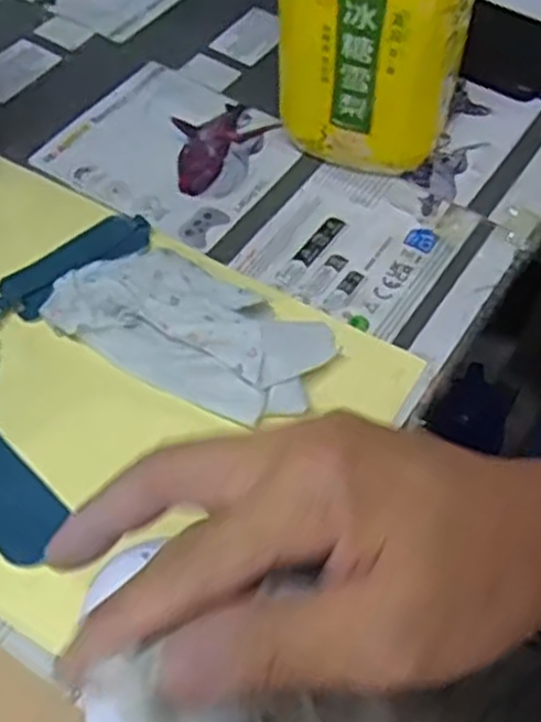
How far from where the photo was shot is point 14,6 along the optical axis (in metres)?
0.585

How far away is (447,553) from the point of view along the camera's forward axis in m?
0.232

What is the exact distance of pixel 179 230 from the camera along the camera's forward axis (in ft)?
1.554

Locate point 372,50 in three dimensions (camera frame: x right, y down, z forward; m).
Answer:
(0.053, -0.159, 0.427)

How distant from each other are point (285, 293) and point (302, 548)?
0.235 metres

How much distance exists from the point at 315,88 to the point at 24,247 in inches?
7.09

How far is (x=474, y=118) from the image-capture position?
1.747ft

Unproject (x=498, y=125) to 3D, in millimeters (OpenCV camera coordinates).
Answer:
(145, -149, 525)

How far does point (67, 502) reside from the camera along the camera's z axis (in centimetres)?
37.9

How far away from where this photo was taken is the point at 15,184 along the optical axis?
0.493m

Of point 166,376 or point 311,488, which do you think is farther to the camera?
point 166,376

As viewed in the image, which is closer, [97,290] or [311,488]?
[311,488]

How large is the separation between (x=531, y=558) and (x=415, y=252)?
26.0 cm

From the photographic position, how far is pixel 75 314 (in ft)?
1.380

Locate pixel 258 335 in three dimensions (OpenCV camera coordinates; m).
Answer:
(-0.005, -0.012, 0.404)

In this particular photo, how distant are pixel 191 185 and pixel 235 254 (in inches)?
2.28

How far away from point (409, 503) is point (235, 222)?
27.8 cm

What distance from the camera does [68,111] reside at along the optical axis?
53.2cm

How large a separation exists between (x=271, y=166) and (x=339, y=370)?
5.97 inches

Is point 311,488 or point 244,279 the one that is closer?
point 311,488

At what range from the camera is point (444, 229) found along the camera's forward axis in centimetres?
47.7
